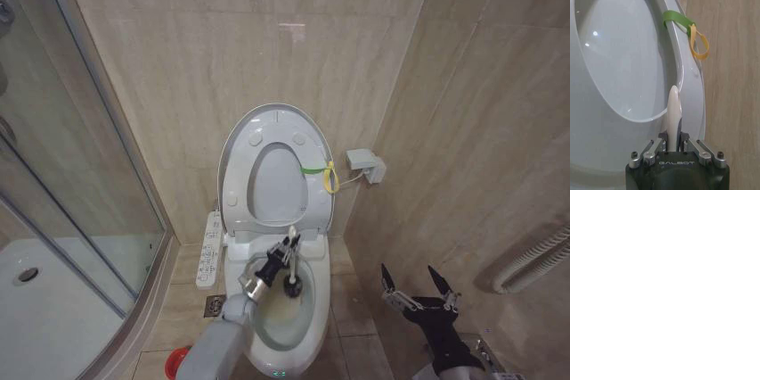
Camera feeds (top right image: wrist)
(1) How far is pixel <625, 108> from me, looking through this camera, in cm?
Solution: Approximately 24.8cm
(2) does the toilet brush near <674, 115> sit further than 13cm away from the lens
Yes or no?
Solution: Yes
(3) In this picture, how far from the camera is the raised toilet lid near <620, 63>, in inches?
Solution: Approximately 10.0in
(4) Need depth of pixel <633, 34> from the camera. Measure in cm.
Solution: Approximately 28.9cm
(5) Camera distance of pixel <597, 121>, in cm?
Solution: Approximately 16.5cm
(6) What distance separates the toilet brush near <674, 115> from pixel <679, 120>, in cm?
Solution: Approximately 0.8cm
